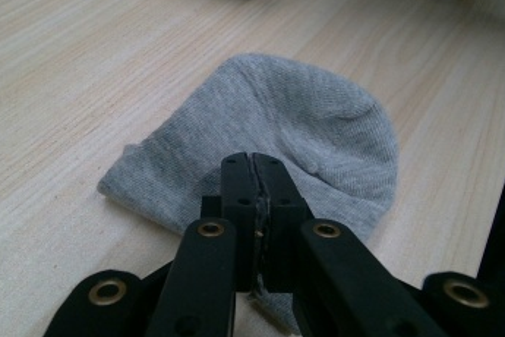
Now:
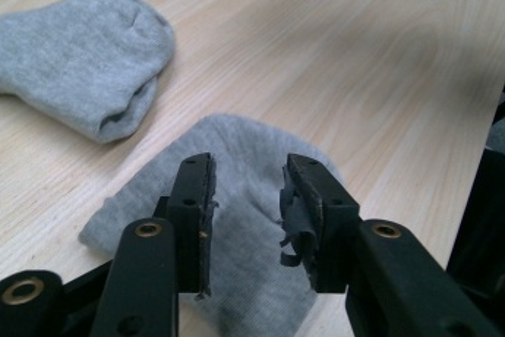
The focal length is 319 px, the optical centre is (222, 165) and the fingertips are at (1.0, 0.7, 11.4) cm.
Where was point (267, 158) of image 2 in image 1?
[301, 102]
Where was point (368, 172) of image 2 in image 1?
[407, 117]
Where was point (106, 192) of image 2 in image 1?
[130, 134]
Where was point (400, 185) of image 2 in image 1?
[442, 130]
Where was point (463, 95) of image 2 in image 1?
out of view
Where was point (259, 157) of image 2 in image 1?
[293, 101]
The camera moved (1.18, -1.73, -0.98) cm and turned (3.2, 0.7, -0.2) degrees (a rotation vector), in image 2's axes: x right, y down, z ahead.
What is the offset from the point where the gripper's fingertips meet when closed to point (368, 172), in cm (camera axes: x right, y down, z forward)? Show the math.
Match in image 1: (407, 117)
Lens distortion: small
Corrected for the turn = (407, 117) rotated by (-3.2, -0.7, 0.2) degrees = (401, 136)
Disparity in y = 136 − 172 = -36 px
Pixels from centre = 136 − 165 = -29 px
Depth = (focal length × move down − pixels from centre × move ahead) / disparity = (319 × (-1.73) − (-29) × (-0.98)) / (-36) = (-551.87 − 28.42) / (-36) = -580.29 / (-36) = 16.1 cm
Right of the camera = (x − centre x) × depth / focal length = (368 − 222) × 16.1 / 319 = 7.4 cm
Down from the camera = (y − centre y) × depth / focal length = (172 − 165) × 16.1 / 319 = 0.4 cm
Offset = (right, down, depth) − fingertips = (7.4, 0.4, 16.1) − (1.0, 0.7, 11.4) = (6.4, -0.3, 4.7) cm
Between the fingers? no
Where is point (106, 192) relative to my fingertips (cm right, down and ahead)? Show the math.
Match in image 1: (130, 134)
Lens distortion: small
Corrected for the turn = (130, 134) rotated by (-3.2, -0.7, 0.2) degrees = (126, 152)
Disparity in y = 152 − 192 = -40 px
Pixels from centre = 152 − 165 = -13 px
Depth = (focal length × move down − pixels from centre × move ahead) / disparity = (319 × (-1.73) − (-13) × (-0.98)) / (-40) = (-551.87 − 12.74) / (-40) = -564.61 / (-40) = 14.1 cm
Right of the camera = (x − centre x) × depth / focal length = (106 − 222) × 14.1 / 319 = -5.1 cm
Down from the camera = (y − centre y) × depth / focal length = (192 − 165) × 14.1 / 319 = 1.2 cm
Offset = (right, down, depth) − fingertips = (-5.1, 1.2, 14.1) − (1.0, 0.7, 11.4) = (-6.1, 0.5, 2.7) cm
Between the fingers? no
